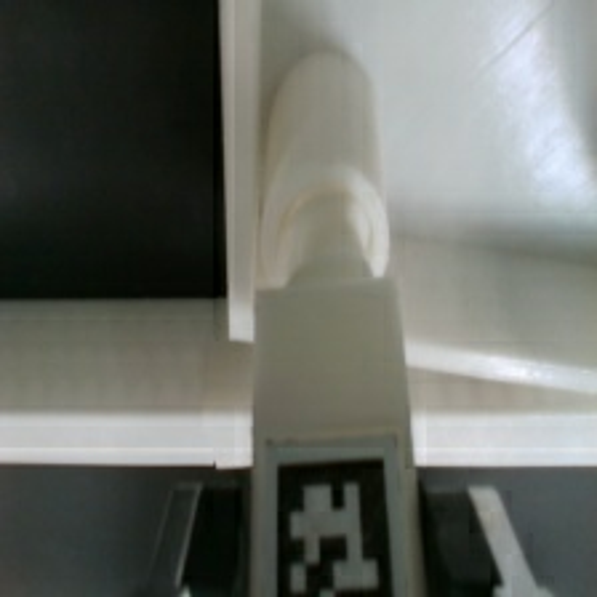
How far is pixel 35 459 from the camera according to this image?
0.161 meters

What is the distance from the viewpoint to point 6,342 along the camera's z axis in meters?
0.162

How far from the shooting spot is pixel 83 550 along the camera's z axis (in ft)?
0.924

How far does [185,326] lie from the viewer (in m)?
0.161

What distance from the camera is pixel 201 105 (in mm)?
127

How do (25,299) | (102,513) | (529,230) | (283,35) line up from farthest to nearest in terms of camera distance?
(102,513) → (25,299) → (529,230) → (283,35)

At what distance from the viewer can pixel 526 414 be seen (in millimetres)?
144

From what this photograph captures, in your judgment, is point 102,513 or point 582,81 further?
point 102,513

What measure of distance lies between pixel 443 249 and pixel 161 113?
0.318 feet

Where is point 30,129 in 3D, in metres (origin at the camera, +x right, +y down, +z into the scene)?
(-0.086, -0.029, 0.133)

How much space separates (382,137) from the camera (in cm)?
12.9

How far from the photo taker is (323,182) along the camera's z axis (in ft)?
0.297

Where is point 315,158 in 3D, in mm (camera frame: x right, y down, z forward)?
(3, -16, 91)

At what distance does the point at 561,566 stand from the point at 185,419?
25.7cm

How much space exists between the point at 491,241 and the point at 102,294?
0.478 ft

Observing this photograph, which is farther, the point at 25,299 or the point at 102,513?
the point at 102,513

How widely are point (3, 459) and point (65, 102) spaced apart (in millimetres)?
87

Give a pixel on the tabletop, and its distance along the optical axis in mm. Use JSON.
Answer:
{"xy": [507, 294], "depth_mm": 137}

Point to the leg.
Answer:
(334, 321)
